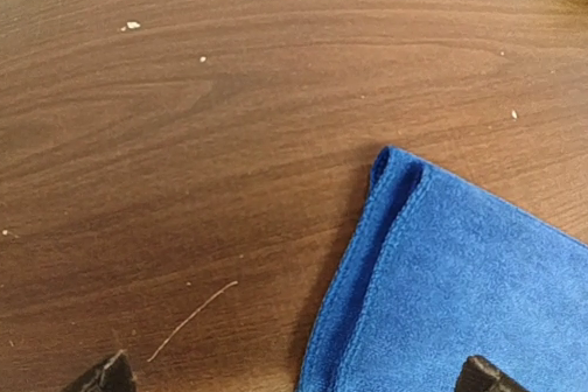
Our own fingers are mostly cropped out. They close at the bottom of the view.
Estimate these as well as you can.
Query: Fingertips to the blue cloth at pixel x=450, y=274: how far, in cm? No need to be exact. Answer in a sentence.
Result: The gap between the jaw tips and the blue cloth is about 11 centimetres.
